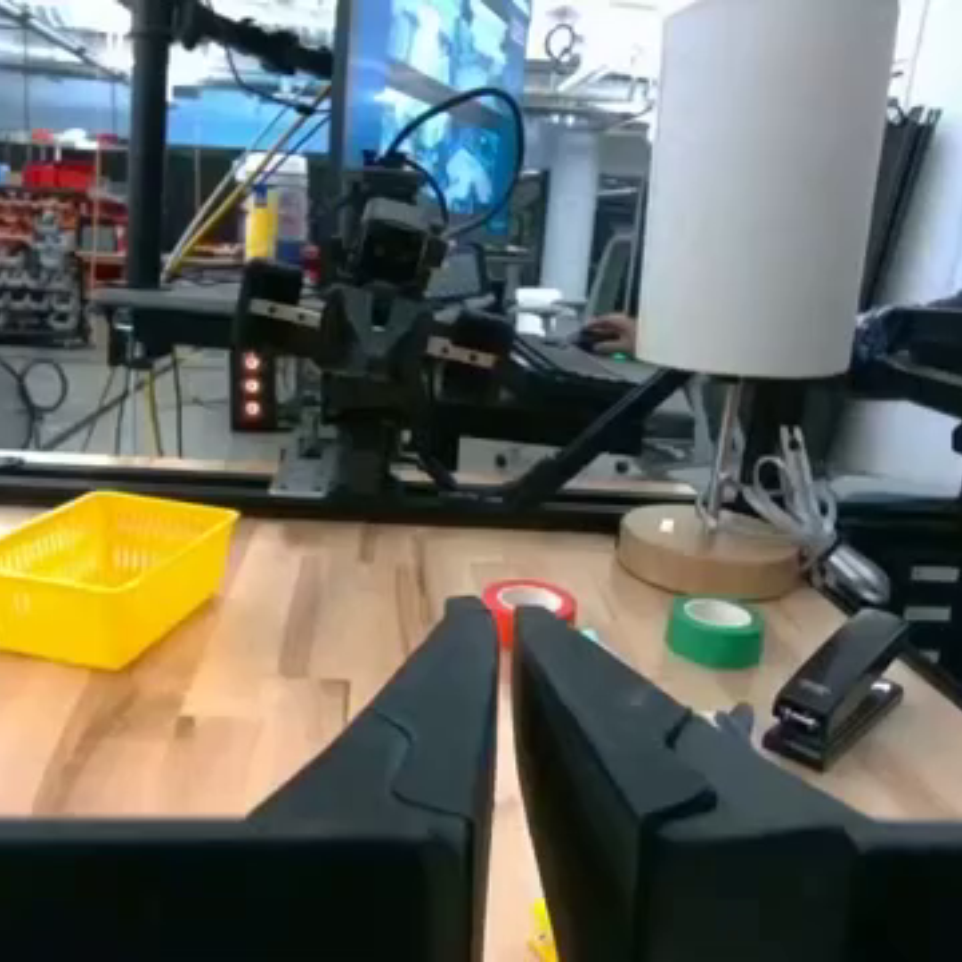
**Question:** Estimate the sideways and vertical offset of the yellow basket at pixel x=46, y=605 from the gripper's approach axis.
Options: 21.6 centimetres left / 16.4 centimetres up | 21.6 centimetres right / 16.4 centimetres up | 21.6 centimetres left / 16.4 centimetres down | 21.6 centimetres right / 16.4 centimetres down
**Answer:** 21.6 centimetres left / 16.4 centimetres down

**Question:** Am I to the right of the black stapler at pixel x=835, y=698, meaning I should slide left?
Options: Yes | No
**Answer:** No

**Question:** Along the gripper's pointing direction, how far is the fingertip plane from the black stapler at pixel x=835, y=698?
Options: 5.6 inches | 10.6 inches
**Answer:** 10.6 inches

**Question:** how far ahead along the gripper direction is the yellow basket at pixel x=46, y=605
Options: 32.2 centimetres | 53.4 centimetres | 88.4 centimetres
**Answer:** 32.2 centimetres

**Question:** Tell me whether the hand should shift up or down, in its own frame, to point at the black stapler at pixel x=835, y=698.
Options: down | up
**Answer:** down

